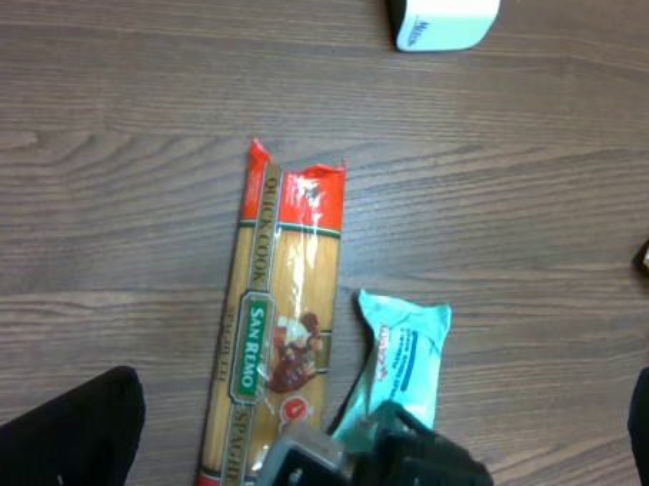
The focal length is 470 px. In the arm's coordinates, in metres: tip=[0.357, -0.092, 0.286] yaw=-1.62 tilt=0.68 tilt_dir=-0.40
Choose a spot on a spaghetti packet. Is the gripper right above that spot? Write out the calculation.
Spaghetti packet: at (278, 320)
Going straight down, the gripper lands at: (282, 336)
Offset right in the picture ≈ -0.003 m
Offset up in the picture ≈ 0.011 m
Picture right, in the arm's axes = (cos(yaw), sin(yaw)) = (cos(-1.62), sin(-1.62)) = (-0.049, -0.999)
Picture up, in the arm's axes = (-sin(yaw), cos(yaw)) = (0.999, -0.049)
Move = offset right × picture right + offset up × picture up = -0.003 × (-0.049, -0.999) + 0.011 × (0.999, -0.049) = (0.011, 0.002) m
New position = tip + move = (0.357, -0.092) + (0.011, 0.002) = (0.368, -0.090) m
Distance to move = √(0.011² + 0.002²) = 0.011 m
Lined up (within 0.02 m)? 0.011 < 0.02, so yes
